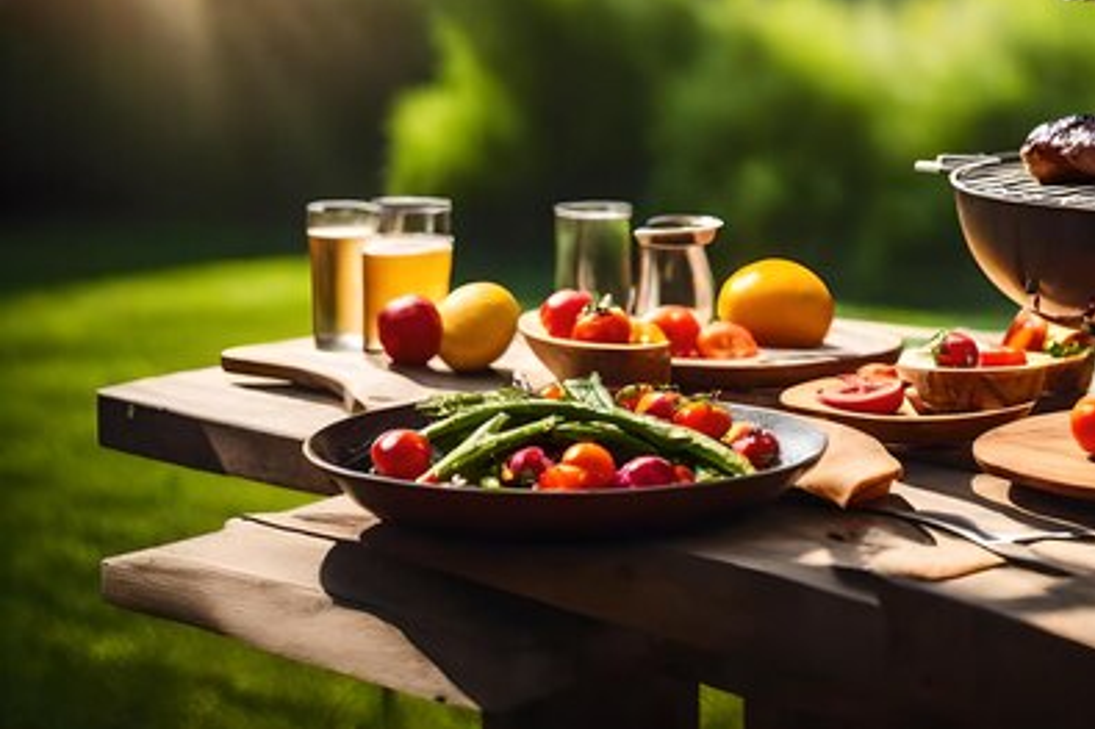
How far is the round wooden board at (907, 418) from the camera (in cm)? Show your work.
Edge pixels: (781, 391), (1020, 419)
True span ≈ 32.6 cm
Span in the image = √((1020 − 781)² + (419 − 391)²) = 241 px
Focal length ≈ 2170 px
Depth = focal length × true span / span in the image = 2170 × 32.6 / 241 = 293.5 cm
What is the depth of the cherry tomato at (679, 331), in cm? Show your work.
Edge pixels: (649, 320), (701, 320)
True span ≈ 8.2 cm
Span in the image = 701 − 649 = 52 px
Depth = focal length × true span / span in the image = 2170 × 8.2 / 52 = 342.2 cm
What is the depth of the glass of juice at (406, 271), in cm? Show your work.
Edge pixels: (380, 197), (380, 348)
True span ≈ 26.2 cm
Span in the image = 348 − 197 = 151 px
Depth = focal length × true span / span in the image = 2170 × 26.2 / 151 = 376.5 cm
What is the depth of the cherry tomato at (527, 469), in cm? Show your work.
Edge pixels: (504, 486), (542, 447)
True span ≈ 6.4 cm
Span in the image = √((542 − 504)² + (486 − 447)²) = 54 px
Depth = focal length × true span / span in the image = 2170 × 6.4 / 54 = 257.2 cm
